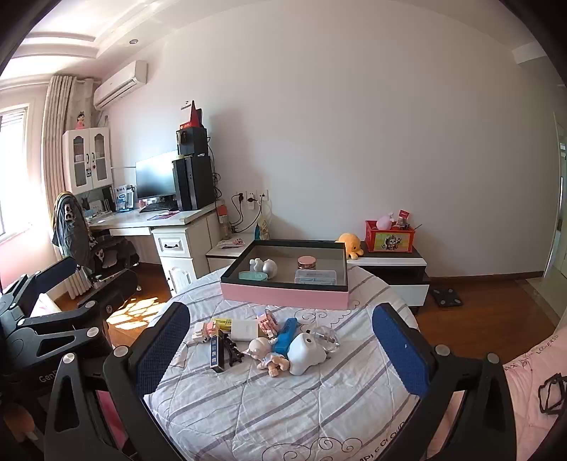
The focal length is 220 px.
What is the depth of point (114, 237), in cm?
146.7
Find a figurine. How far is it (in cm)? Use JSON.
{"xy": [351, 242], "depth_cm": 132.6}
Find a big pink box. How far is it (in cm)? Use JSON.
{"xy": [280, 290], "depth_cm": 45.1}
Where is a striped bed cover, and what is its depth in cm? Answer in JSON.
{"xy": [349, 404], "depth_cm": 22.9}
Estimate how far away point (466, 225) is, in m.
1.341
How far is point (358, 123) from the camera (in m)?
1.314
